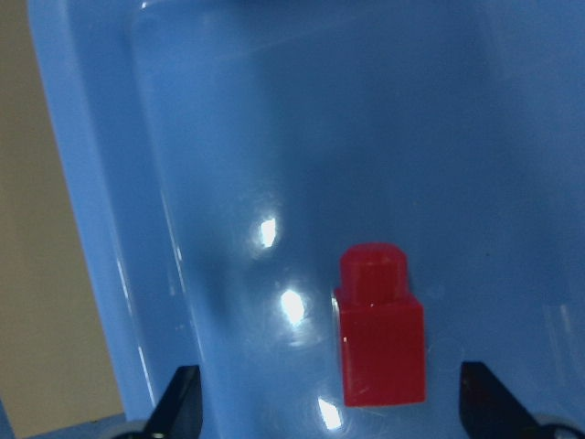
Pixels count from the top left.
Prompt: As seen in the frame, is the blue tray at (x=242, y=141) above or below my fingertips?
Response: Above

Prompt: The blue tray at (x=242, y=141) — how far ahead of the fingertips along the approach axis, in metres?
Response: 0.029 m

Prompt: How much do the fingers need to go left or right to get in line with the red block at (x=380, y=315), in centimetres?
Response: Right by 2.0 cm

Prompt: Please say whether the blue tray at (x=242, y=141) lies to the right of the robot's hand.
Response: No

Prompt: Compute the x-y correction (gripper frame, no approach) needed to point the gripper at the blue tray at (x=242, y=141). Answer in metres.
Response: Left by 0.035 m, then up by 0.089 m

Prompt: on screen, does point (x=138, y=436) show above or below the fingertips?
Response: Below

